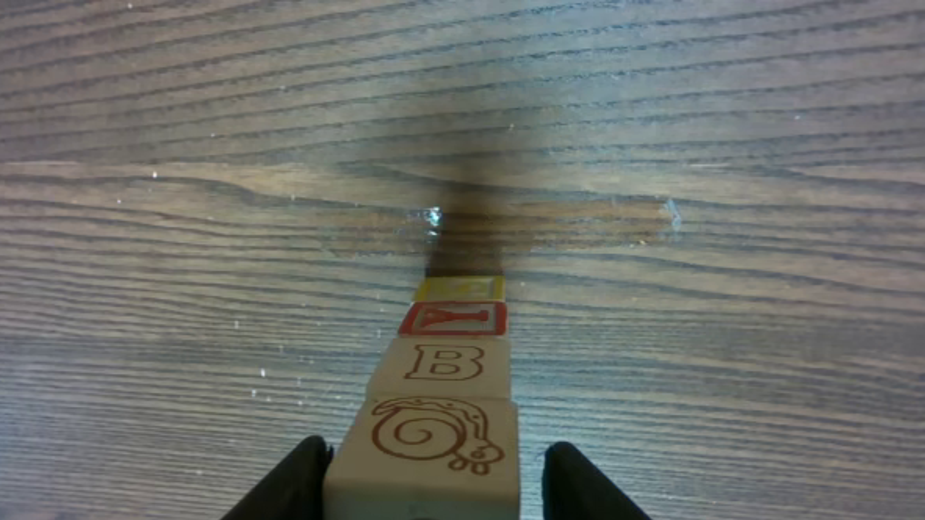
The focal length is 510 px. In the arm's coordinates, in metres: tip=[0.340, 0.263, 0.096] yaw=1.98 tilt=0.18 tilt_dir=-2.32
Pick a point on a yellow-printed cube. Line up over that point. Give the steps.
Yellow-printed cube: pixel (453, 288)
Where the gripper would land: (450, 466)
Offset right in the picture ≈ -0.005 m
Offset up in the picture ≈ 0.010 m
Picture right, in the arm's axes = (cos(yaw), sin(yaw)) = (cos(1.98), sin(1.98)) = (-0.398, 0.917)
Picture up, in the arm's axes = (-sin(yaw), cos(yaw)) = (-0.917, -0.398)
Move = offset right × picture right + offset up × picture up = -0.005 × (-0.398, 0.917) + 0.010 × (-0.917, -0.398) = (-0.007, -0.009) m
New position = tip + move = (0.340, 0.263) + (-0.007, -0.009) = (0.333, 0.254) m
Length of the move = √((-0.007)² + (-0.009)²) = 0.011 m
Lined up before the move (within 0.02 m)? 0.011 < 0.02, so yes
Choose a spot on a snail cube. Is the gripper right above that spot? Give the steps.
Snail cube: pixel (421, 475)
Where the gripper would land: (450, 466)
Offset right in the picture ≈ -0.003 m
Offset up in the picture ≈ 0.011 m
Picture right, in the arm's axes = (cos(yaw), sin(yaw)) = (cos(1.98), sin(1.98)) = (-0.398, 0.917)
Picture up, in the arm's axes = (-sin(yaw), cos(yaw)) = (-0.917, -0.398)
Move = offset right × picture right + offset up × picture up = -0.003 × (-0.398, 0.917) + 0.011 × (-0.917, -0.398) = (-0.009, -0.007) m
New position = tip + move = (0.340, 0.263) + (-0.009, -0.007) = (0.331, 0.256) m
Length of the move = √((-0.009)² + (-0.007)²) = 0.011 m
Lined up (within 0.02 m)? 0.011 < 0.02, so yes
